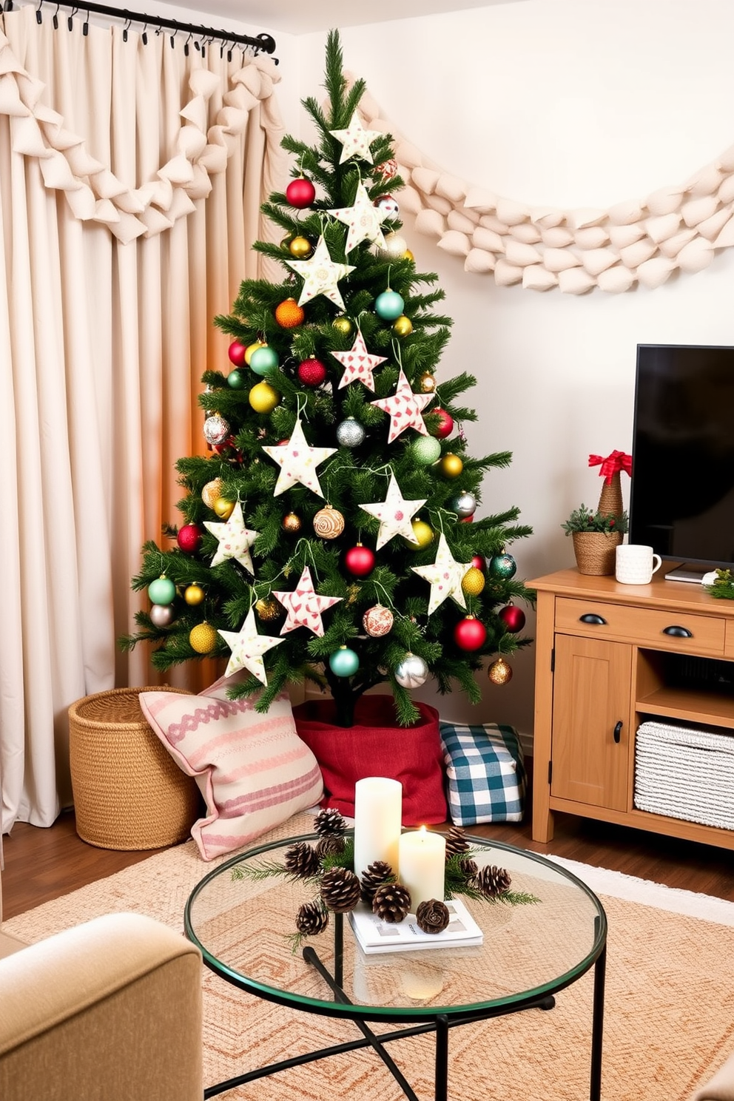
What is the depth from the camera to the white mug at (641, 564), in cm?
297.5
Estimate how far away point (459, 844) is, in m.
1.870
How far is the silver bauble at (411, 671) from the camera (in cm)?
294.5
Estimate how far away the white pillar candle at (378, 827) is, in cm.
174.6
